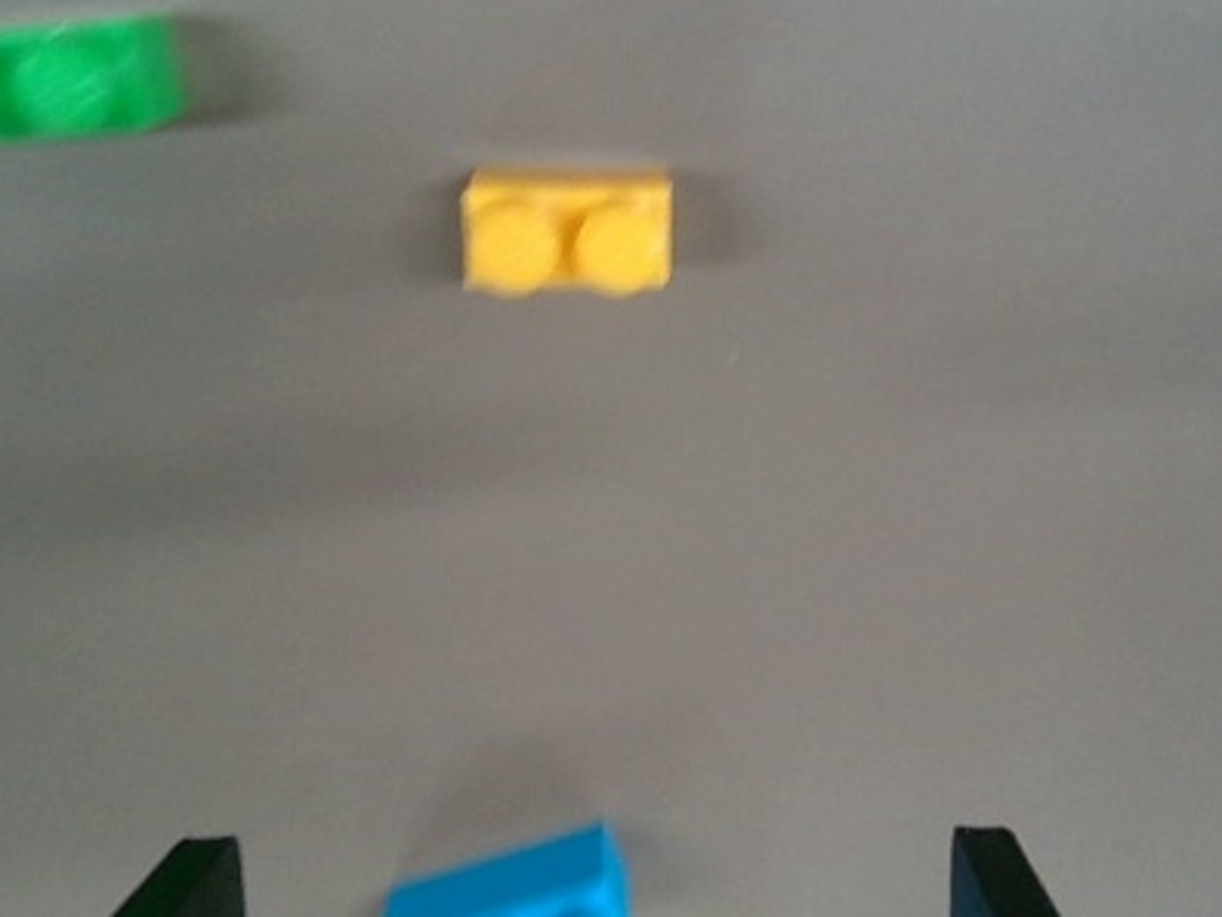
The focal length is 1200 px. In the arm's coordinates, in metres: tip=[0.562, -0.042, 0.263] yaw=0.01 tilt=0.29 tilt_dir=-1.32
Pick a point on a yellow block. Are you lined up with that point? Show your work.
Yellow block: at (541, 233)
Going straight down, the gripper lands at: (590, 305)
Error right in the picture ≈ -0.013 m
Error up in the picture ≈ 0.035 m
Picture right, in the arm's axes = (cos(yaw), sin(yaw)) = (cos(0.01), sin(0.01)) = (1.000, 0.010)
Picture up, in the arm's axes = (-sin(yaw), cos(yaw)) = (-0.010, 1.000)
Move = error right × picture right + error up × picture up = -0.013 × (1.000, 0.010) + 0.035 × (-0.010, 1.000) = (-0.013, 0.035) m
Target = tip + move = (0.562, -0.042) + (-0.013, 0.035) = (0.549, -0.007) m
Length of the move = √((-0.013)² + 0.035²) = 0.037 m
Lined up (within 0.02 m)? 0.037 ≥ 0.02, so no
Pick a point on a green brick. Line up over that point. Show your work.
Green brick: at (35, 81)
Going straight down, the gripper lands at: (590, 305)
Error right in the picture ≈ -0.149 m
Error up in the picture ≈ 0.084 m
Picture right, in the arm's axes = (cos(yaw), sin(yaw)) = (cos(0.01), sin(0.01)) = (1.000, 0.010)
Picture up, in the arm's axes = (-sin(yaw), cos(yaw)) = (-0.010, 1.000)
Move = error right × picture right + error up × picture up = -0.149 × (1.000, 0.010) + 0.084 × (-0.010, 1.000) = (-0.150, 0.083) m
Target = tip + move = (0.562, -0.042) + (-0.150, 0.083) = (0.412, 0.041) m
Length of the move = √((-0.150)² + 0.083²) = 0.171 m
Lined up to begin with (within 0.02 m)? 0.171 ≥ 0.02, so no
